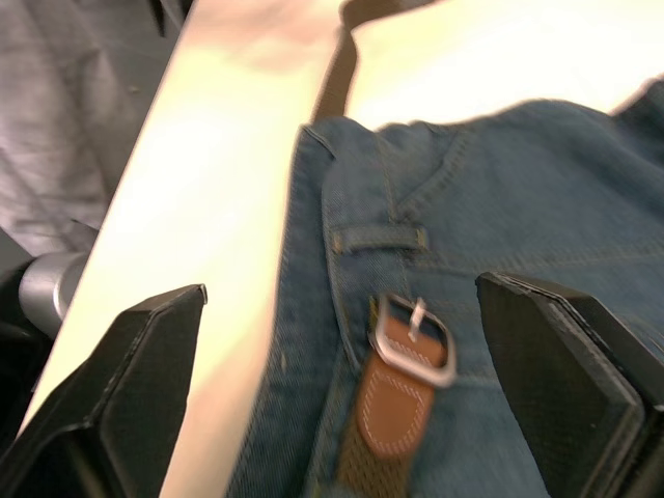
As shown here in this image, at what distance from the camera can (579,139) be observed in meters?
0.309

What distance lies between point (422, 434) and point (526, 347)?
13.0 cm

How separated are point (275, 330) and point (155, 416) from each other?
136mm

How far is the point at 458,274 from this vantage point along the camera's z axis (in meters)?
0.239

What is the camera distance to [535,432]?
7.3 centimetres

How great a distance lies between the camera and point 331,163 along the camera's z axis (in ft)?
0.914

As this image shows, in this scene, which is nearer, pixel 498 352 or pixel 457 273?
pixel 498 352

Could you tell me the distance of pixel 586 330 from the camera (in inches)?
2.58

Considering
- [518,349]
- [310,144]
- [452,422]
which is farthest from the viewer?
[310,144]

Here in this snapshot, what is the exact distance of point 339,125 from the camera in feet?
0.972

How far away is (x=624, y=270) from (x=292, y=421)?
210mm

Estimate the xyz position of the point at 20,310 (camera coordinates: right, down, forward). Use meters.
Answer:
(-0.265, 0.055, 0.343)

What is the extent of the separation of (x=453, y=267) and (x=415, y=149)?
0.299ft

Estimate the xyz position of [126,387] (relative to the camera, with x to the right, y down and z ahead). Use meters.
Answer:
(-0.031, 0.021, 0.061)

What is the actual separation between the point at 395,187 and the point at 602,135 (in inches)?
6.83

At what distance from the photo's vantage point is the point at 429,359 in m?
0.193

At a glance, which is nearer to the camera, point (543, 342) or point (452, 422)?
point (543, 342)

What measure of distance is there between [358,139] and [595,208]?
166mm

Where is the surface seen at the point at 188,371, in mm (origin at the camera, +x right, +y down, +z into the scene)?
(-32, 28, 89)

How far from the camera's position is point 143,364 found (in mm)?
67

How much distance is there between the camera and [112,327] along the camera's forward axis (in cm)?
7.3

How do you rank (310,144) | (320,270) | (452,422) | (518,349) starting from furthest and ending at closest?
(310,144) > (320,270) > (452,422) > (518,349)

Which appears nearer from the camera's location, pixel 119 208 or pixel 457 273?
pixel 457 273
